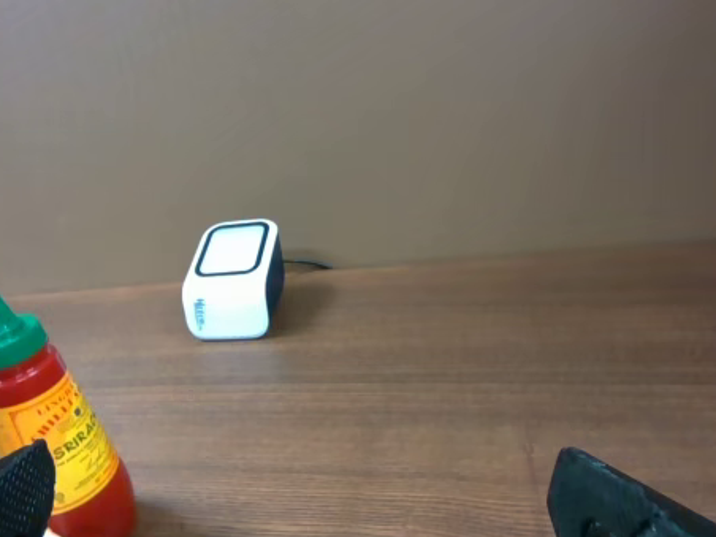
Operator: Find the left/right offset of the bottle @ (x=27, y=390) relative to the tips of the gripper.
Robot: My estimate is 0.14 m to the left.
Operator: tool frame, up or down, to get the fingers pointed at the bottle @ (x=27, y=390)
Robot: The gripper should go down.
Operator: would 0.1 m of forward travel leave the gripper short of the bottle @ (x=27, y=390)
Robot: Yes
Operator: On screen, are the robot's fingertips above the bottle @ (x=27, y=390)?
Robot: No.
